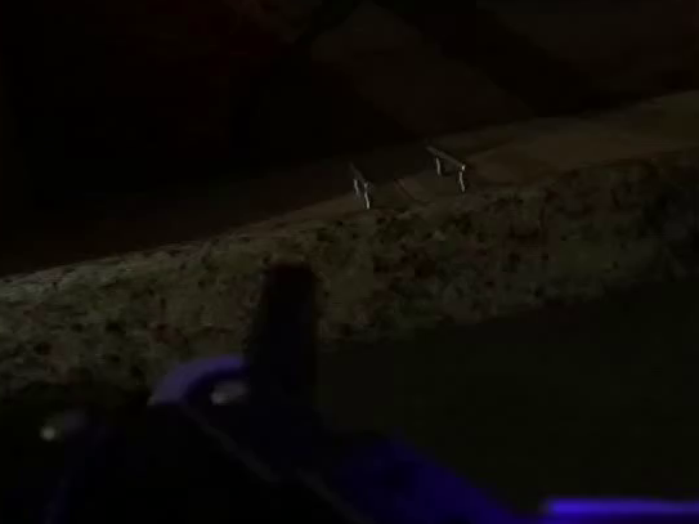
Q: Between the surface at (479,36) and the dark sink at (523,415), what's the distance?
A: 0.698 meters.
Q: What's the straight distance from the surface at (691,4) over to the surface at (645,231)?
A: 0.838 meters.
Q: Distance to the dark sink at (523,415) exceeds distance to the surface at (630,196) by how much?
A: 0.181 meters.
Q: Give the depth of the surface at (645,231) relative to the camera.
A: 0.675 meters.
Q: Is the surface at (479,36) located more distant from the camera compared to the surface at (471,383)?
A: Yes.
